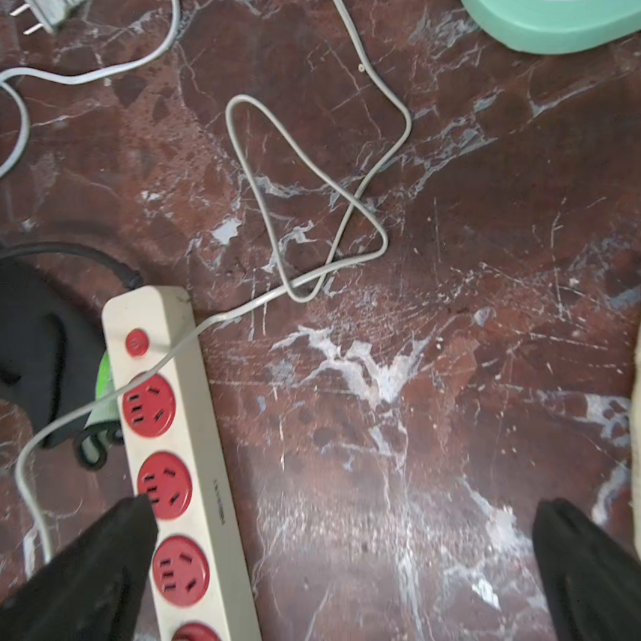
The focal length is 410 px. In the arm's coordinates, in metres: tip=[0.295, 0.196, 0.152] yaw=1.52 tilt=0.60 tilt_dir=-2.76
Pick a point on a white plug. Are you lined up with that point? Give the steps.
White plug: pixel (51, 3)
Spot straight below the gripper: (412, 397)
Error right in the picture: about -0.260 m
Error up in the picture: about 0.256 m
Picture right, in the arm's axes = (cos(yaw), sin(yaw)) = (cos(1.52), sin(1.52)) = (0.051, 0.999)
Picture up, in the arm's axes = (-sin(yaw), cos(yaw)) = (-0.999, 0.051)
Move = error right * picture right + error up * picture up = -0.260 * (0.051, 0.999) + 0.256 * (-0.999, 0.051) = (-0.269, -0.247) m
Goal = tip + move = (0.295, 0.196) + (-0.269, -0.247) = (0.026, -0.051) m
Distance to move = sqrt((-0.269)^2 + (-0.247)^2) = 0.365 m
Lined up (within 0.02 m)? 0.365 >= 0.02, so no
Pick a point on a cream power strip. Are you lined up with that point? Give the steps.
Cream power strip: pixel (199, 579)
Spot straight below the gripper: (412, 397)
Error right in the picture: about -0.115 m
Error up in the picture: about -0.096 m
Picture right, in the arm's axes = (cos(yaw), sin(yaw)) = (cos(1.52), sin(1.52)) = (0.051, 0.999)
Picture up, in the arm's axes = (-sin(yaw), cos(yaw)) = (-0.999, 0.051)
Move = error right * picture right + error up * picture up = -0.115 * (0.051, 0.999) + (-0.096) * (-0.999, 0.051) = (0.090, -0.120) m
Goal = tip + move = (0.295, 0.196) + (0.090, -0.120) = (0.385, 0.076) m
Distance to move = sqrt(0.090^2 + (-0.120)^2) = 0.150 m
Lined up (within 0.02 m)? 0.150 >= 0.02, so no
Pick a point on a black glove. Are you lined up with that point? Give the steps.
Black glove: pixel (19, 349)
Spot straight below the gripper: (412, 397)
Error right in the picture: about -0.279 m
Error up in the picture: about 0.018 m
Picture right, in the arm's axes = (cos(yaw), sin(yaw)) = (cos(1.52), sin(1.52)) = (0.051, 0.999)
Picture up, in the arm's axes = (-sin(yaw), cos(yaw)) = (-0.999, 0.051)
Move = error right * picture right + error up * picture up = -0.279 * (0.051, 0.999) + 0.018 * (-0.999, 0.051) = (-0.032, -0.278) m
Goal = tip + move = (0.295, 0.196) + (-0.032, -0.278) = (0.263, -0.082) m
Distance to move = sqrt((-0.032)^2 + (-0.278)^2) = 0.280 m
Lined up (within 0.02 m)? 0.280 >= 0.02, so no
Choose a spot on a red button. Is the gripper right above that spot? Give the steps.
Red button: pixel (135, 342)
Spot straight below the gripper: (412, 397)
Error right in the picture: about -0.163 m
Error up in the picture: about 0.027 m
Picture right, in the arm's axes = (cos(yaw), sin(yaw)) = (cos(1.52), sin(1.52)) = (0.051, 0.999)
Picture up, in the arm's axes = (-sin(yaw), cos(yaw)) = (-0.999, 0.051)
Move = error right * picture right + error up * picture up = -0.163 * (0.051, 0.999) + 0.027 * (-0.999, 0.051) = (-0.035, -0.161) m
Goal = tip + move = (0.295, 0.196) + (-0.035, -0.161) = (0.260, 0.035) m
Distance to move = sqrt((-0.035)^2 + (-0.161)^2) = 0.165 m
Lined up (within 0.02 m)? 0.165 >= 0.02, so no
